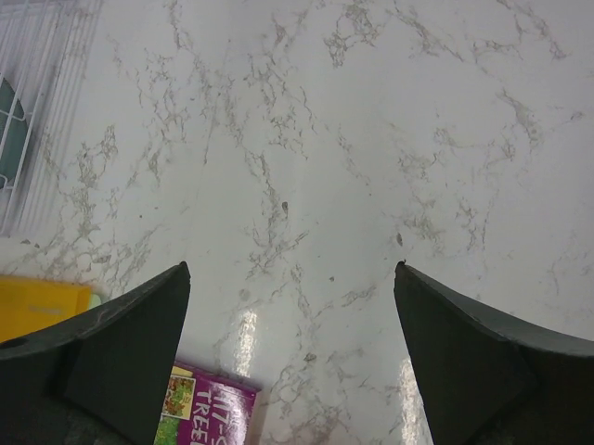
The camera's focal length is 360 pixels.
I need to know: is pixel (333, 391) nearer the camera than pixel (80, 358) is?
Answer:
no
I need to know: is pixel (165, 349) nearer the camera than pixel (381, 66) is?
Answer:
yes
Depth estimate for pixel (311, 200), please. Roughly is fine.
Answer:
404 millimeters
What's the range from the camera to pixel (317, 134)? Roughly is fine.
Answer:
422 millimeters
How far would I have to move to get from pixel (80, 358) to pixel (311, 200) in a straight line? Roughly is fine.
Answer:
339 millimeters
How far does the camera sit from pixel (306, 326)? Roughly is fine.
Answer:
372 millimeters
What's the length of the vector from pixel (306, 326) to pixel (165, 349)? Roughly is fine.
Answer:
263 millimeters
